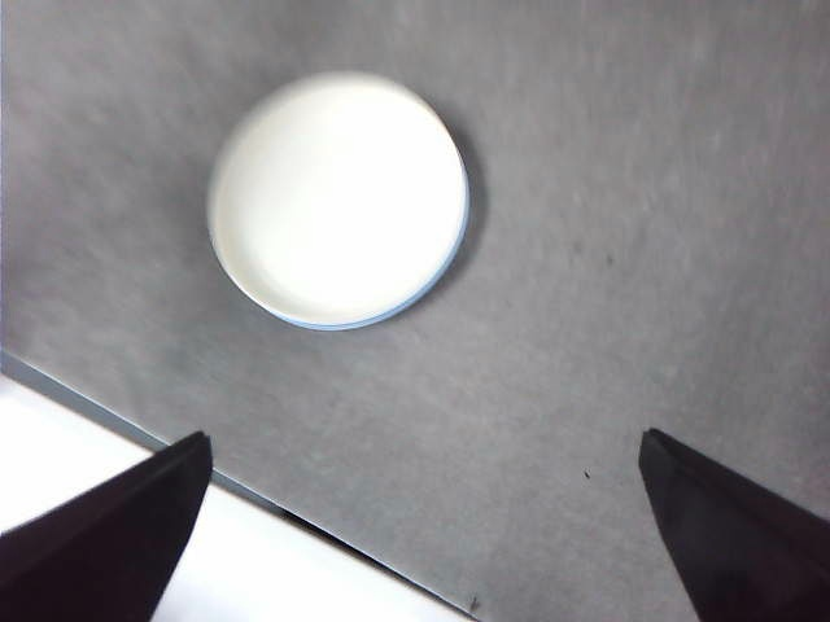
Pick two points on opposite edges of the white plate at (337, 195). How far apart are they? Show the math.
Real size: about 20.8 cm
Edge pixels: (246, 295), (432, 109)
Apparent size = sqrt((432 - 246)^2 + (295 - 109)^2) = 263 px
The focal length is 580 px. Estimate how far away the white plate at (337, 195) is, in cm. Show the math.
Depth = focal length * real size / apparent size = 580 * 20.8 / 263 = 45.9 cm
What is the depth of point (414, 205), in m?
0.46
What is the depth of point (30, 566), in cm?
7.5
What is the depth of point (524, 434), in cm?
39.8
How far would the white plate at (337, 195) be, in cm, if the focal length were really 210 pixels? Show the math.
Depth = focal length * real size / apparent size = 210 * 20.8 / 263 = 16.6 cm
